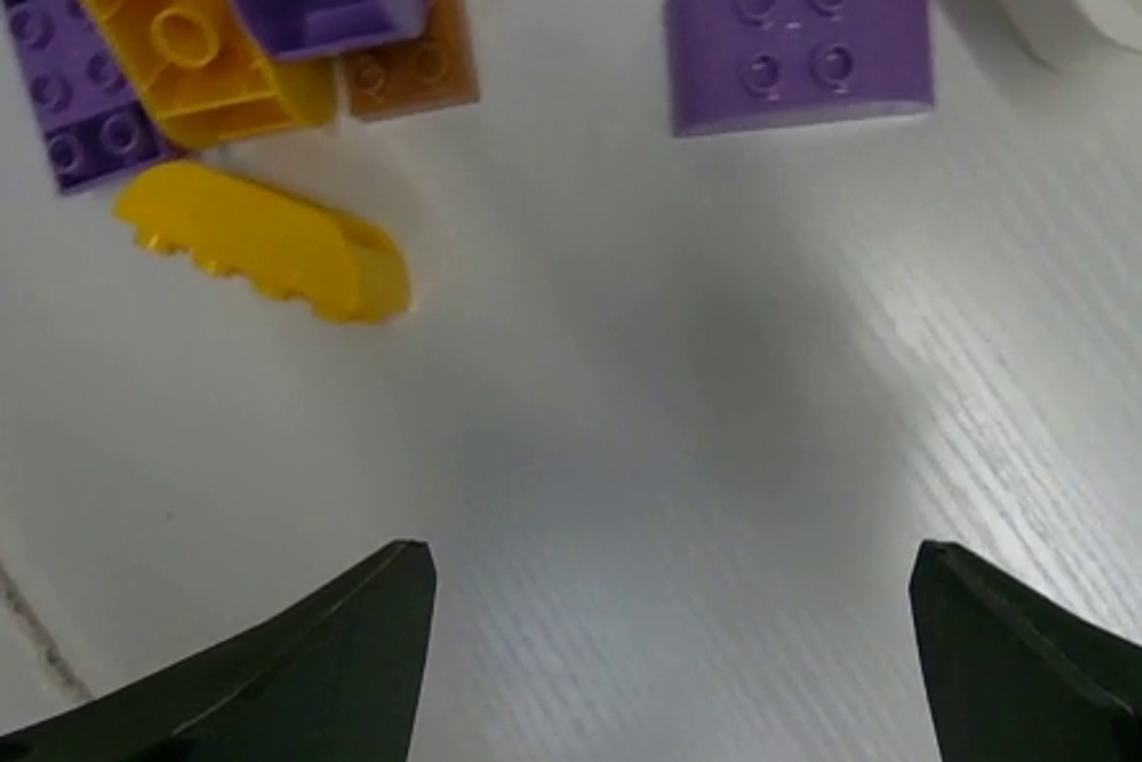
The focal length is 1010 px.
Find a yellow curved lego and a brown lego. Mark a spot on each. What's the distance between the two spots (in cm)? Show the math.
Yellow curved lego: pixel (296, 247), depth ~ 22.9 cm
Brown lego: pixel (409, 75), depth ~ 24.3 cm
Difference in the image plane ~ 4.9 cm
Depth difference = 24.3 - 22.9 = 1.4 cm
Distance = sqrt(difference in the image plane**2 + depth difference**2) = sqrt(4.9**2 + 1.4**2) = 5.1 cm
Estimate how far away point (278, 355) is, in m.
0.26
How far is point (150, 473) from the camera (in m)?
0.27
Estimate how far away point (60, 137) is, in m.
0.24
